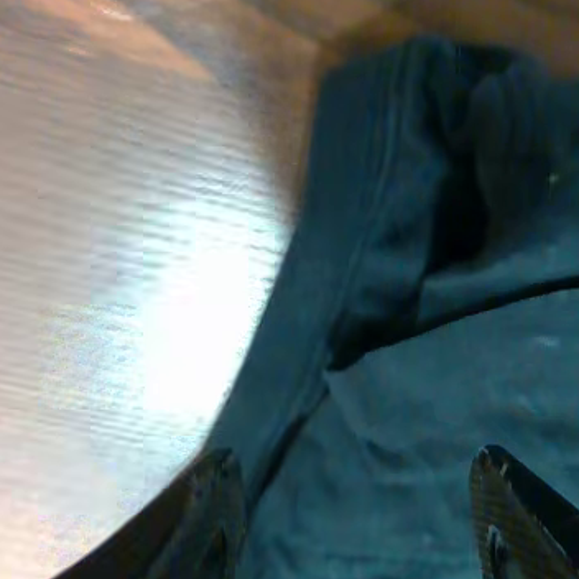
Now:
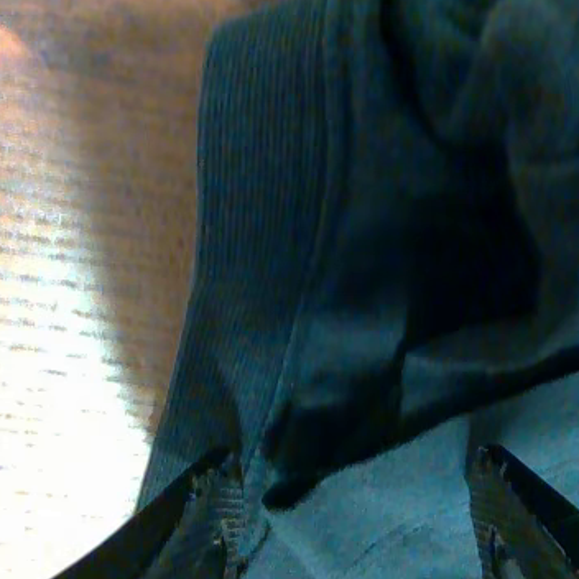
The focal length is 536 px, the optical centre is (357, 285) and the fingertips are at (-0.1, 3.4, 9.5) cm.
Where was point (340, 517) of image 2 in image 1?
[373, 383]
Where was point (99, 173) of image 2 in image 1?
[244, 151]
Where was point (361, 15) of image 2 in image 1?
[411, 75]
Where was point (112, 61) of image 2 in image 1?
[257, 85]
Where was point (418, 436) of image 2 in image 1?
[428, 332]
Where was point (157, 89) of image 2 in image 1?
[280, 102]
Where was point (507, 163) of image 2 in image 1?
[476, 165]
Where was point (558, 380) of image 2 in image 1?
[520, 302]
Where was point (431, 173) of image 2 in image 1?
[443, 164]
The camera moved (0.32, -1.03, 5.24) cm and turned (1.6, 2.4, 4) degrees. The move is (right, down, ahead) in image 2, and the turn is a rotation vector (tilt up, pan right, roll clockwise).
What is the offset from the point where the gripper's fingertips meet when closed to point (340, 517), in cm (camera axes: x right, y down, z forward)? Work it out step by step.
Match in image 1: (373, 383)
Lens distortion: small
With the camera's turn undone = (373, 383) rotated by (-1.6, -2.4, -4) degrees = (358, 398)
Parallax in y = 398 - 517 = -119 px
Pixels from centre = 398 - 285 = 113 px
Depth = (focal length * move down - pixels from centre * move ahead) / parallax = (536 * (-1.03) - 113 * 5.24) / (-119) = (-552.08 - 592.12) / (-119) = -1144.2 / (-119) = 9.6 cm
Right of the camera = (x - centre x) * depth / focal length = (340 - 357) * 9.6 / 536 = -0.3 cm
Down from the camera = (y - centre y) * depth / focal length = (517 - 285) * 9.6 / 536 = 4.2 cm
Offset = (right, down, depth) - fingertips = (-0.3, 4.2, 9.6) - (-0.1, 3.4, 9.5) = (-0.2, 0.8, 0.1) cm
Would closing now pinch that exact spot? yes
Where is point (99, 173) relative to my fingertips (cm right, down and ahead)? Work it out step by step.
Match in image 1: (244, 151)
Lens distortion: small
With the camera's turn undone = (244, 151) rotated by (-1.6, -2.4, -4) degrees = (213, 175)
Parallax in x = 213 - 99 = 114 px
Pixels from centre = 213 - 357 = -144 px
Depth = (focal length * move right - pixels from centre * move ahead) / parallax = (536 * 0.32 - (-144) * 5.24) / 114 = (171.52 - (-754.56)) / 114 = 926.08 / 114 = 8.1 cm
Right of the camera = (x - centre x) * depth / focal length = (99 - 357) * 8.1 / 536 = -3.9 cm
Down from the camera = (y - centre y) * depth / focal length = (173 - 285) * 8.1 / 536 = -1.7 cm
Offset = (right, down, depth) - fingertips = (-3.9, -1.7, 8.1) - (-0.1, 3.4, 9.5) = (-3.8, -5.1, -1.4) cm
Would closing now pinch that exact spot? no
